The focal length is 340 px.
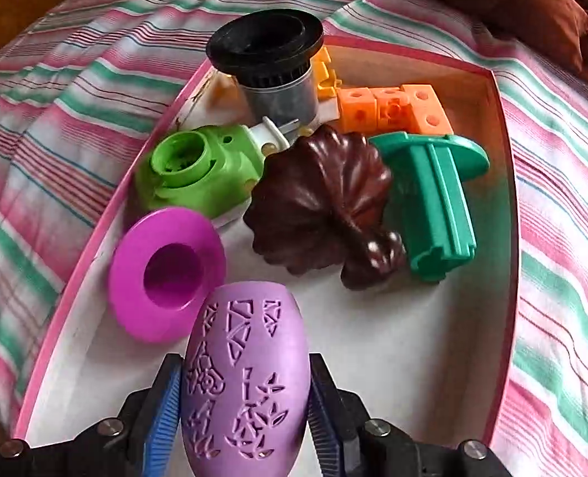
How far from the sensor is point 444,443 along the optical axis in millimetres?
115

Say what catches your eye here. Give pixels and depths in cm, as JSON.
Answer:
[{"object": "magenta flanged cup", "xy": [167, 267], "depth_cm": 13.7}, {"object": "black-topped cup", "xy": [267, 51], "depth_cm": 14.0}, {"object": "lilac egg-shaped shell", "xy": [245, 384], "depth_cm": 9.0}, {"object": "pink-rimmed white tray", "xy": [507, 217], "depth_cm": 13.5}]

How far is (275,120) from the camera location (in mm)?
175

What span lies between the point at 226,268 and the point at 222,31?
0.12 meters

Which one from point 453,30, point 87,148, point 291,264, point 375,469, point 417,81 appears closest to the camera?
point 375,469

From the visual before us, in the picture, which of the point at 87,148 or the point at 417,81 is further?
the point at 87,148

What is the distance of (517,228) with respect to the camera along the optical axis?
0.13 m

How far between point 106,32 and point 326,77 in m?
0.33

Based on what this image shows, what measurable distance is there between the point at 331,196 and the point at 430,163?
51mm

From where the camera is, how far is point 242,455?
80 mm

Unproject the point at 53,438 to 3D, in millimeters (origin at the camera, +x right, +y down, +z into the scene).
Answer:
(-123, 103, 121)

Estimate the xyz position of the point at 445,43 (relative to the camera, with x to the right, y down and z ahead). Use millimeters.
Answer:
(138, -171, 243)

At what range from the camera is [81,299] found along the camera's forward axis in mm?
141

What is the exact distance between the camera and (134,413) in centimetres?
7.4

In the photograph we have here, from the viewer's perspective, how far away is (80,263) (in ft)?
0.45

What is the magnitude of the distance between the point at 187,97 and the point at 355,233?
144 mm

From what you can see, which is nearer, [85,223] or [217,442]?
[217,442]

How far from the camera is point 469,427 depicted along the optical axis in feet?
0.35
